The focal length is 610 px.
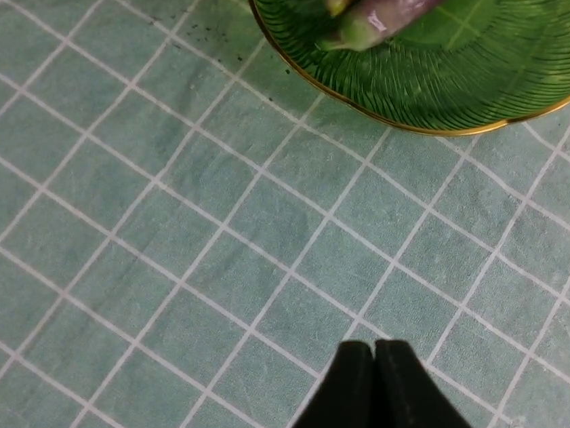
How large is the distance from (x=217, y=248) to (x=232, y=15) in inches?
5.91

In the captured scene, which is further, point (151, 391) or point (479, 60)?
point (479, 60)

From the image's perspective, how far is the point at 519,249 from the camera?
1.190ft

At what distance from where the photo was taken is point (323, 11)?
15.60 inches

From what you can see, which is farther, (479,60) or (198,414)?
(479,60)

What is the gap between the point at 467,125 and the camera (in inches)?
13.96

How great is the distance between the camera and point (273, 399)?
34.6 centimetres

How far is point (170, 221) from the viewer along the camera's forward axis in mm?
371

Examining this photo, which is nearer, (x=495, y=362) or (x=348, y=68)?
(x=495, y=362)

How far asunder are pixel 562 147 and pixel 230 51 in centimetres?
22.0

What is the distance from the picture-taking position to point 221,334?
35.5 cm

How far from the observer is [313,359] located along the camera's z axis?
13.79 inches

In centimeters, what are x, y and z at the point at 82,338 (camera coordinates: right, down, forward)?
(-11.2, 7.0, 35.7)

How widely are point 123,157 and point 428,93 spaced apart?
19.1 cm

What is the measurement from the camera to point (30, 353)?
1.167 feet

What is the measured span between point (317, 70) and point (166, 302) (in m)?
0.164

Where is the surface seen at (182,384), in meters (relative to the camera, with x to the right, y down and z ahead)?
(-0.056, 0.095, 0.349)

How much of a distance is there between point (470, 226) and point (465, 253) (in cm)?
1.7

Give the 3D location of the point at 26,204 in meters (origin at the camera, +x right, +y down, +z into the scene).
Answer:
(-0.148, -0.005, 0.376)

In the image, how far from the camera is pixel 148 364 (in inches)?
13.88

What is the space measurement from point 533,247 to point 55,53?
31.7 centimetres
